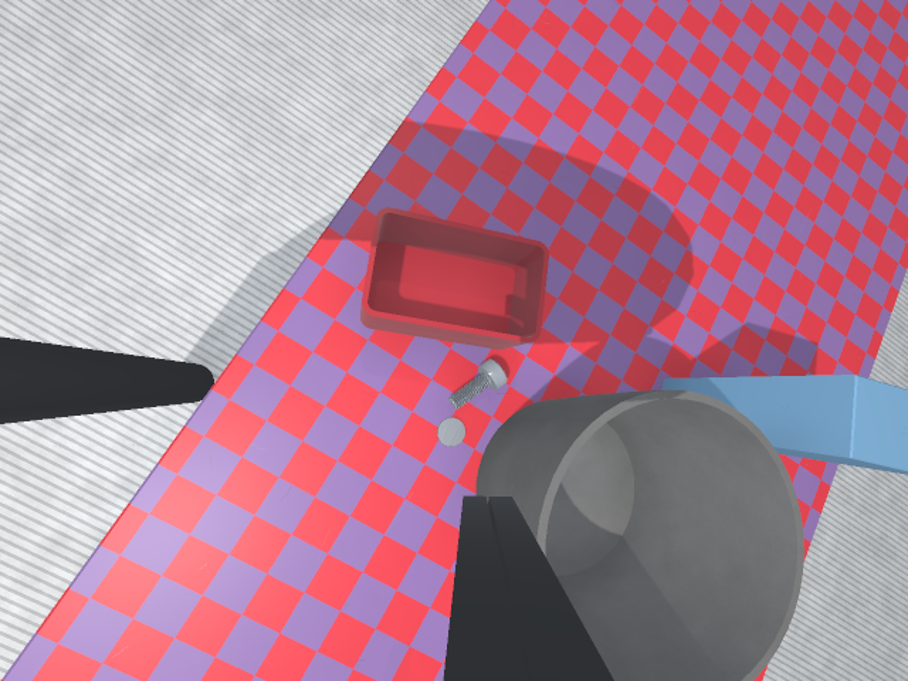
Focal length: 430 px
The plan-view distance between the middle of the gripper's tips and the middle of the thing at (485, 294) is 11 centimeters.
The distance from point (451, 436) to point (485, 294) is 12 centimeters.
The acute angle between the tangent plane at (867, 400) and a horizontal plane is 0°.
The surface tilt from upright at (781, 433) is 0°.
